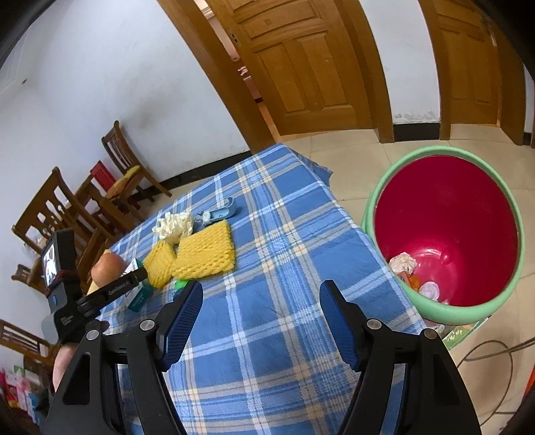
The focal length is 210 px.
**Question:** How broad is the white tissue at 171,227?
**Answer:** 4.6 cm

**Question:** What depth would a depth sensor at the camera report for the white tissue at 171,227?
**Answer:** 29.3 cm

